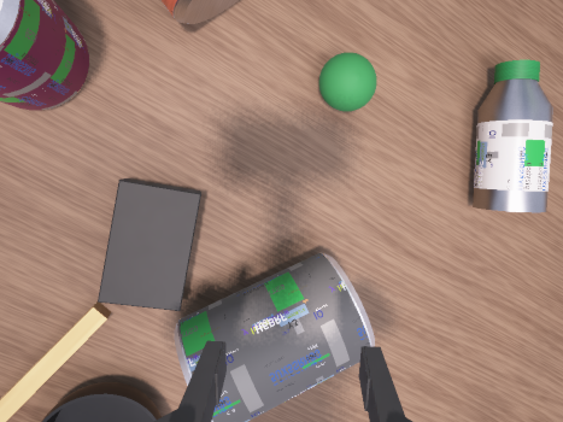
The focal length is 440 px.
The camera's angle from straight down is 12°.
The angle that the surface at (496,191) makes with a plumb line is 31°.
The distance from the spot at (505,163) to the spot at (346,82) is 5.0 inches.
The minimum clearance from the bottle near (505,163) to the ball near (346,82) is 3.4 inches.
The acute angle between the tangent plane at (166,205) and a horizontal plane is 0°.
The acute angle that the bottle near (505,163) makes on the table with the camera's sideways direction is 88°.
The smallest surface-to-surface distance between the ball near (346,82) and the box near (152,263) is 4.1 inches.
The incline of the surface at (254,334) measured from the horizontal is 34°.
